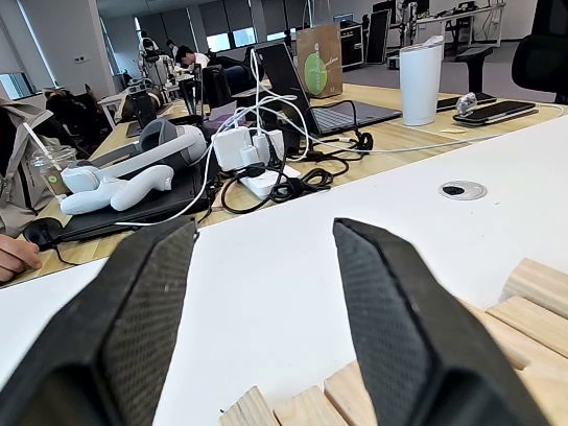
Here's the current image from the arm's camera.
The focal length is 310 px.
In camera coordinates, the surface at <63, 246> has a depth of 564 mm.
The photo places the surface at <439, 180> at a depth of 519 mm.
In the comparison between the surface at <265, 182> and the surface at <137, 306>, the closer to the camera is the surface at <137, 306>.
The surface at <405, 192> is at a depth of 505 mm.
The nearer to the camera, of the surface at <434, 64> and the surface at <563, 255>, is the surface at <563, 255>.
